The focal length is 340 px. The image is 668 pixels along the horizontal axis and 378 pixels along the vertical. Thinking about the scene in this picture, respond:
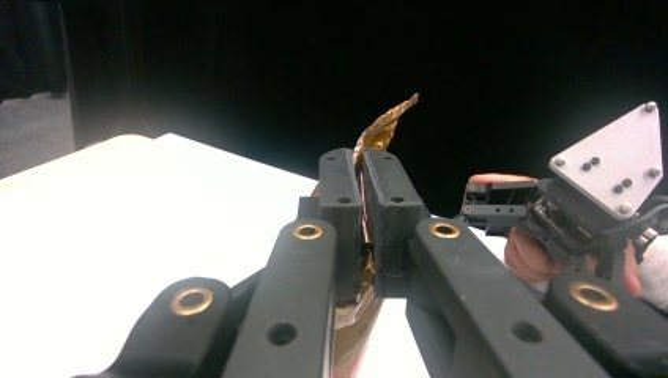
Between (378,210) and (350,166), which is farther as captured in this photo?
(350,166)

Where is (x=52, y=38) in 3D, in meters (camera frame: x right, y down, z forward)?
(-1.732, -0.928, 2.089)

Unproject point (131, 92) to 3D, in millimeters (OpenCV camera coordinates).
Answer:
(-766, -368, 1284)

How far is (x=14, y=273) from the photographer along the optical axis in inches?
10.00

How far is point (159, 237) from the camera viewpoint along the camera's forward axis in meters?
0.317

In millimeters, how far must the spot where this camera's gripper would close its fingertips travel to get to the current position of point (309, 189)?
336

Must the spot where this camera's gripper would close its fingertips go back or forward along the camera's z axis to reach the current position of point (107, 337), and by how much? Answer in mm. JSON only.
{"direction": "forward", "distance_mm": 113}

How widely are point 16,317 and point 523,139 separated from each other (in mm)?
1163

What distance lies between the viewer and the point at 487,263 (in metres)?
0.065

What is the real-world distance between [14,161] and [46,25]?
3.436 feet

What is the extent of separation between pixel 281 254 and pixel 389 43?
1088mm

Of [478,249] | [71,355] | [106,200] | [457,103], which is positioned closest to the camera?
[478,249]

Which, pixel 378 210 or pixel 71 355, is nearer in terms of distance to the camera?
pixel 378 210

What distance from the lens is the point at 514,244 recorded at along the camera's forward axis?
30.0 cm

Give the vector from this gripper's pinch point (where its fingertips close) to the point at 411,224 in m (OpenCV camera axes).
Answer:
(0.009, 0.007, -0.027)

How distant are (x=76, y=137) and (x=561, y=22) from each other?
1.718 m

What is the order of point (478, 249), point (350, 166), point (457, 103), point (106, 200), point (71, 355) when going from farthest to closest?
point (457, 103), point (106, 200), point (71, 355), point (350, 166), point (478, 249)

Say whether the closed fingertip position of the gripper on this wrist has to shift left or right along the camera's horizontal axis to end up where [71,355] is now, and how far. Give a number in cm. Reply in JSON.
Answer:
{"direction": "left", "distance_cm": 17.3}

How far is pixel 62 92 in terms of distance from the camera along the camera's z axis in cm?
226.2

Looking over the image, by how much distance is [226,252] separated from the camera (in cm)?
31.6

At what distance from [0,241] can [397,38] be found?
1.013 meters

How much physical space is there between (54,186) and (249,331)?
0.411 metres

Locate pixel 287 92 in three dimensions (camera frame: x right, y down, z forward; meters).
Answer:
(-0.163, -0.340, 1.196)

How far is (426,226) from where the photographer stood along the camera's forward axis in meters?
0.079

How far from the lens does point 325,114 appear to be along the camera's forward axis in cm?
119.2

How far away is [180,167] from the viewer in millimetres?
434
